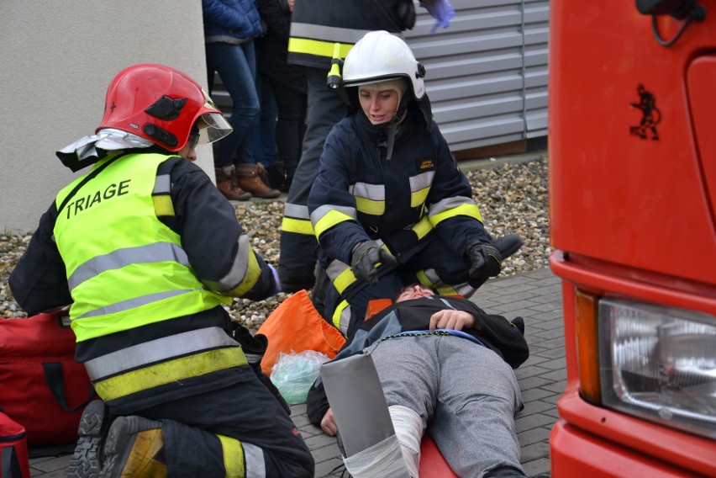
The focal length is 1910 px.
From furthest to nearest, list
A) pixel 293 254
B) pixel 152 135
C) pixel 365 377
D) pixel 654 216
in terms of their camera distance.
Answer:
1. pixel 293 254
2. pixel 152 135
3. pixel 365 377
4. pixel 654 216

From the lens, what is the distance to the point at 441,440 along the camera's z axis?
22.1 ft

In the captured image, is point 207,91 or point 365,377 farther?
point 207,91

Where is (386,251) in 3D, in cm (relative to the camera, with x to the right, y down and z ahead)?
(12, 5, 803)

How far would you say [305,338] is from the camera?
8.90m

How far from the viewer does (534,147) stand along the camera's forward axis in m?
19.7

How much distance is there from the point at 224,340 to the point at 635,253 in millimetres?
3080

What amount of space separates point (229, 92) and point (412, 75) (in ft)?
19.1

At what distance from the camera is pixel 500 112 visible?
1857cm

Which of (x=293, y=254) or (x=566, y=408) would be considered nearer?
(x=566, y=408)

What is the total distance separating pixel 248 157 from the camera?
48.8ft

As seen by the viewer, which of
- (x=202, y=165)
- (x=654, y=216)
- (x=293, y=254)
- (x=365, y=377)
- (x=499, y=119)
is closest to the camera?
(x=654, y=216)

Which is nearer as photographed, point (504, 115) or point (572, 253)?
point (572, 253)

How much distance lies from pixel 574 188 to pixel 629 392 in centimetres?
37

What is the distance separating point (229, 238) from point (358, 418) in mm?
936

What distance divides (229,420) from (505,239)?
3087 mm

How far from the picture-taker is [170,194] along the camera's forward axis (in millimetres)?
6038

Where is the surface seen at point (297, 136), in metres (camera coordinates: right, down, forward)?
(-0.48, -0.81, 15.12)

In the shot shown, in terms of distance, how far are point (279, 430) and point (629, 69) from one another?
3315 mm

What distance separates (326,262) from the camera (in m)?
9.23

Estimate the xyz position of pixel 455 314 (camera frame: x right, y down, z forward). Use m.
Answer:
(0.39, 0.30, 7.73)

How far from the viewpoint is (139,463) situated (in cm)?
576

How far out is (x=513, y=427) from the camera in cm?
675
